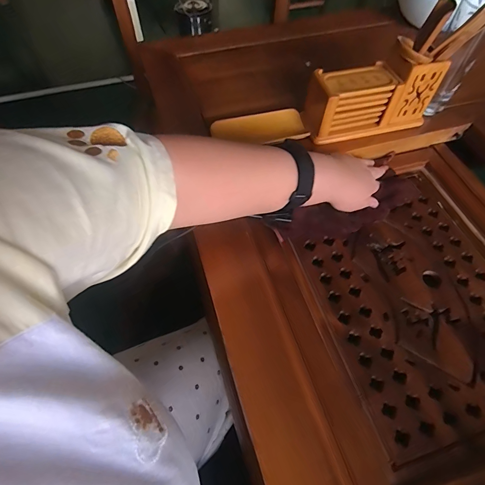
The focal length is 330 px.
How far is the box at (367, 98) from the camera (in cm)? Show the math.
Edges: (304, 104), (437, 88)
Physical span ≈ 20.8 cm
Apparent span = √((437 - 304)² + (104 - 88)²) = 134 px
Depth = focal length · physical span / apparent span = 330 · 20.8 / 134 = 51.2 cm
